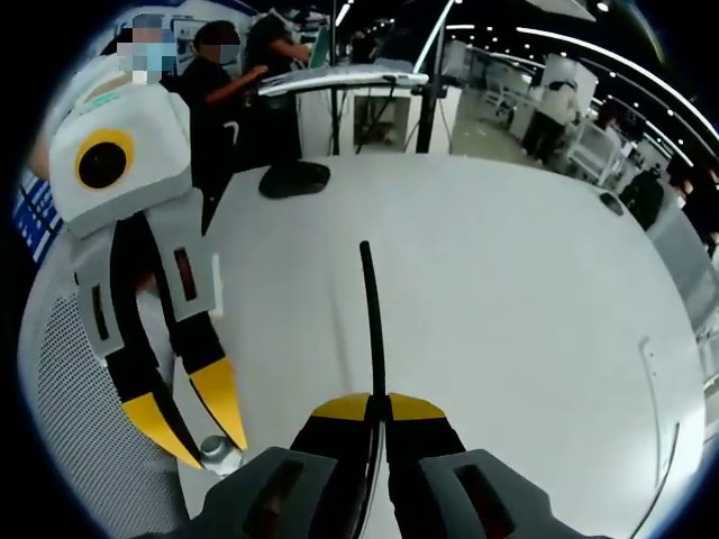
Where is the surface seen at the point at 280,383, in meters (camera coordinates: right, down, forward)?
(-0.066, 0.077, 0.154)

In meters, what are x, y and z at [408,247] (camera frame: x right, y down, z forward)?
(0.039, -0.032, 0.238)

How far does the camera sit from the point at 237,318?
183 mm

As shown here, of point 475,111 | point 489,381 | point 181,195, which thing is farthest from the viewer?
point 475,111

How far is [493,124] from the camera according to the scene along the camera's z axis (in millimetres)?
3097

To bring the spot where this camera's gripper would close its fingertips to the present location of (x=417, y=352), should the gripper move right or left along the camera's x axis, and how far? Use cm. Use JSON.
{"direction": "right", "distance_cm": 3.3}

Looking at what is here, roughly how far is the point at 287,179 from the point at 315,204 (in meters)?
0.054

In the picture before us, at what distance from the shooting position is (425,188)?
0.307 metres

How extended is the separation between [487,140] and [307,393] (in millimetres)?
3421

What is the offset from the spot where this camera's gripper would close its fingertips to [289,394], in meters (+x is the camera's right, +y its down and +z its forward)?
(-0.062, 0.022, 0.025)

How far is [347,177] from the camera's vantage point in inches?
12.32

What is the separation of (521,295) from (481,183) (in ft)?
0.700

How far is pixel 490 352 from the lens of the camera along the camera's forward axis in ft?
0.571

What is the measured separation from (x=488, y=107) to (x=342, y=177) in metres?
4.725

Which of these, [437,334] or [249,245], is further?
[249,245]

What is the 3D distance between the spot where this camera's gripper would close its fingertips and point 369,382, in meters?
0.037

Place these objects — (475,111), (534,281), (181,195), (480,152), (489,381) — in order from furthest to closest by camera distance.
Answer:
1. (475,111)
2. (480,152)
3. (534,281)
4. (489,381)
5. (181,195)

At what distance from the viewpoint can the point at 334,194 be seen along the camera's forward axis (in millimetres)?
287

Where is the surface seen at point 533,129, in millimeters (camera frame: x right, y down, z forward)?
(2258, -2068, 2209)

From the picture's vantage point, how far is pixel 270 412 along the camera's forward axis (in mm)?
140

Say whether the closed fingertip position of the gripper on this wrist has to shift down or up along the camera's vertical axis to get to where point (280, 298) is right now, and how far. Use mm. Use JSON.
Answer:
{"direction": "up", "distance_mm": 45}

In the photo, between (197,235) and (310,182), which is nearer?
(197,235)

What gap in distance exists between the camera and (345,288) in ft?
0.676

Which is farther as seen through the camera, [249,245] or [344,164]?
[344,164]

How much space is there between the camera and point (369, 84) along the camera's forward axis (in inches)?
10.59

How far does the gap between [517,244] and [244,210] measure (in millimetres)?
350

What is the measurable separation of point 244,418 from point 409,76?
1.454 ft
